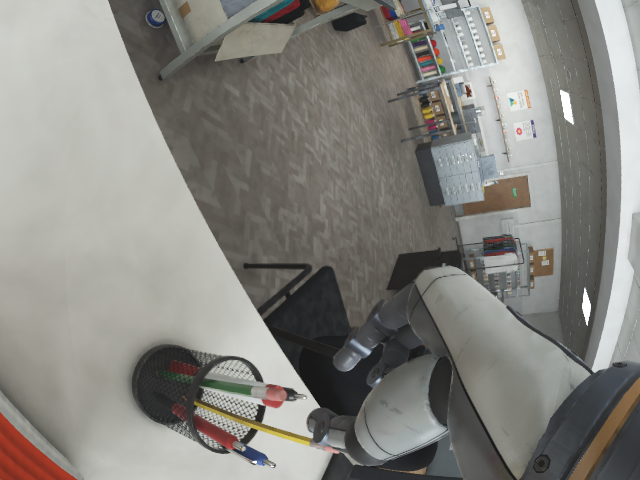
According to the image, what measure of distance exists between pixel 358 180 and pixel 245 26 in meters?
1.781

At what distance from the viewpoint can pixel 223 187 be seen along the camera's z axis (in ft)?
4.498

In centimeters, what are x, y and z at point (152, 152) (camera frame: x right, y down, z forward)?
(-17.2, -9.0, 29.6)

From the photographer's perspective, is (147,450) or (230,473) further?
(230,473)

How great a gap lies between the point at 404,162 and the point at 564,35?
335.2cm

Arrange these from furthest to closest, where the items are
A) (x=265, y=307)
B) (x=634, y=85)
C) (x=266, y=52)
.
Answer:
(x=634, y=85), (x=266, y=52), (x=265, y=307)

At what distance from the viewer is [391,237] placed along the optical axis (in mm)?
3193

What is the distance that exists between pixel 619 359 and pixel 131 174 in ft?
17.610

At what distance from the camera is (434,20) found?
146.49 inches

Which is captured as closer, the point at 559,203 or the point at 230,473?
the point at 230,473

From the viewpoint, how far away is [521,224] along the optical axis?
7.160m

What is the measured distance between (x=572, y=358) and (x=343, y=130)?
264.6cm

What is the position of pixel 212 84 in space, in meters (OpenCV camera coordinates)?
(-0.506, -0.733, 1.354)

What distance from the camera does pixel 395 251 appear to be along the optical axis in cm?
325.0

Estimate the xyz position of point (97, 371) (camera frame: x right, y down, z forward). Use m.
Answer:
(-0.191, 0.113, 0.217)

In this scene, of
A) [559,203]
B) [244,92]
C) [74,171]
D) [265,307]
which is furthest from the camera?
[559,203]

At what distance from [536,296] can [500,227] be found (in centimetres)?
267.2

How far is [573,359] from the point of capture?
6.2 cm

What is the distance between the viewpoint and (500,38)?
5.199 m

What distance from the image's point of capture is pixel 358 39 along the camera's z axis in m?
3.328

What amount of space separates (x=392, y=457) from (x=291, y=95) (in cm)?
210.2

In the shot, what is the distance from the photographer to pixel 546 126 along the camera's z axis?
5744mm
